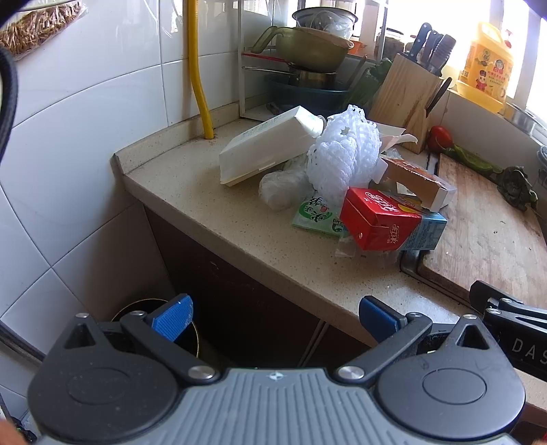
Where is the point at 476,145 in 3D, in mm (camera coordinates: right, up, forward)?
(509, 228, 469)

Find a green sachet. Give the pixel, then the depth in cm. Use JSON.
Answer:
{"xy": [316, 216], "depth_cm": 30.8}

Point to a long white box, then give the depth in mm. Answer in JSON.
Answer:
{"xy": [268, 147], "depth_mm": 304}

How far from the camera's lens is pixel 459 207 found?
1.053ft

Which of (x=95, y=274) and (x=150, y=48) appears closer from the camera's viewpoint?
(x=150, y=48)

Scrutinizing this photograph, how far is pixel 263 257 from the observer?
10.52 inches

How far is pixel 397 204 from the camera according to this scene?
0.801 ft

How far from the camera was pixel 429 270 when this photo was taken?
0.769 feet

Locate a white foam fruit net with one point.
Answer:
(344, 156)

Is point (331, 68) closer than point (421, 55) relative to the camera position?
No

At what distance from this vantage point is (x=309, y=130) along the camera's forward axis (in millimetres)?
276

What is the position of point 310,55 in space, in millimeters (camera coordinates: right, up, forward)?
(78, 395, 455)

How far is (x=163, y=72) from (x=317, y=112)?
0.35m

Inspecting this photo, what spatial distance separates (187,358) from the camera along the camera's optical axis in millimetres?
65

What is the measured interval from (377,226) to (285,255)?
0.10 meters

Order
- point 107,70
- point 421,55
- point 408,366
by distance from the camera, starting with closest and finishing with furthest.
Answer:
point 408,366
point 107,70
point 421,55

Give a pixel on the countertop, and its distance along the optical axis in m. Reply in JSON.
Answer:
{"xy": [191, 192], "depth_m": 0.344}

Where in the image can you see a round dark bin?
[137, 308]

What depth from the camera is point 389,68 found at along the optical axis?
16.87 inches

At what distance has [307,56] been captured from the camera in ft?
1.51

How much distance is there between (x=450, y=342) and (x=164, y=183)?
0.39 meters

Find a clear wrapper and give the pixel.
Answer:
(347, 245)

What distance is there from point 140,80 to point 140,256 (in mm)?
366
